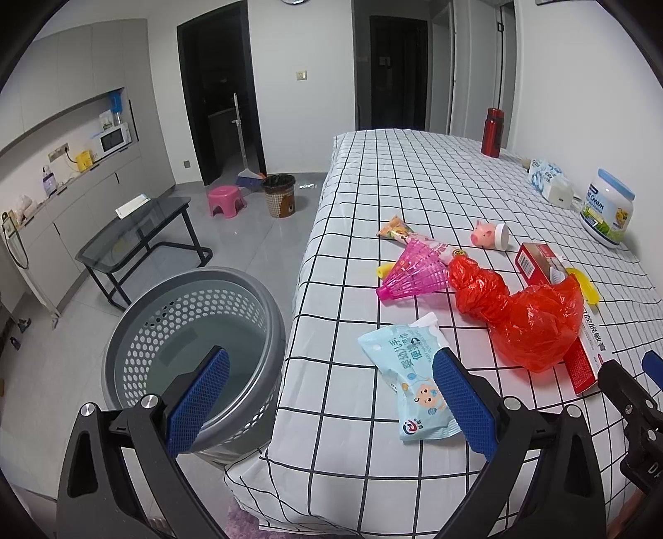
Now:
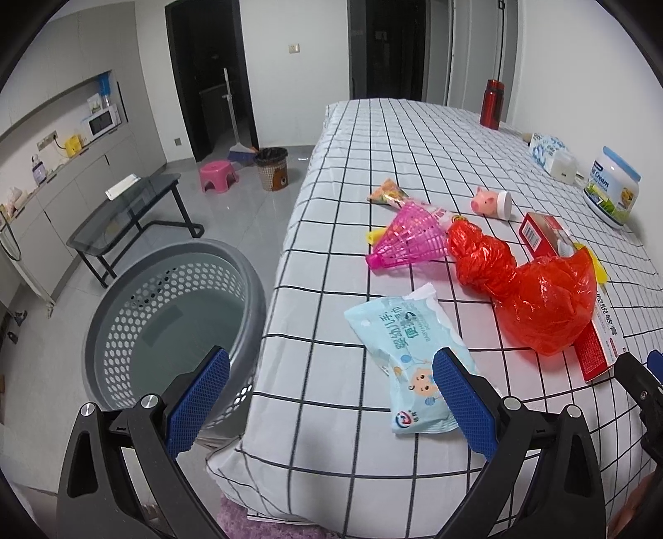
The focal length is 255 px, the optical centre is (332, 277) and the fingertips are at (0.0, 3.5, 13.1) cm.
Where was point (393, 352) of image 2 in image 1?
[400, 371]
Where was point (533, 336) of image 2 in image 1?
[522, 355]
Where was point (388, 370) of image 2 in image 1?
[397, 387]
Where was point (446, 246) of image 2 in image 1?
[446, 279]
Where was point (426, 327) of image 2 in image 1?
[428, 350]
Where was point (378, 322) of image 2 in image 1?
[388, 347]
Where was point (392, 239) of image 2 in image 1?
[399, 274]
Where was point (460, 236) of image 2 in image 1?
[459, 270]
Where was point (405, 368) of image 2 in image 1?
[411, 384]
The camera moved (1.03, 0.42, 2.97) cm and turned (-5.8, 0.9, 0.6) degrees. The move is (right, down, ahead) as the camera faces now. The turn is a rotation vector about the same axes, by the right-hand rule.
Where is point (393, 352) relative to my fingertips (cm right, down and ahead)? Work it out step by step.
Same point in image 1: (400, 371)
Lens distortion: too large to triangulate
Depth by eye ~ 14.5 cm
Right of the camera ~ 3.6 cm
Down from the camera ~ 4.5 cm
From the fingertips = (right, down, depth) - fingertips = (3.6, 4.5, 14.5) - (0.0, 3.5, 13.1) = (3.6, 1.0, 1.4) cm
If I closed now, would that point be between the fingertips? maybe
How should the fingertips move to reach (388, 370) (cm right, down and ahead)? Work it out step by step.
Same point in image 1: (397, 387)
Lens distortion: too large to triangulate
Depth by eye ~ 15.0 cm
Right of the camera ~ 3.5 cm
Down from the camera ~ 5.9 cm
From the fingertips = (right, down, depth) - fingertips = (3.5, 5.9, 15.0) - (0.0, 3.5, 13.1) = (3.5, 2.4, 1.9) cm
If I closed now, would that point be between the fingertips? no
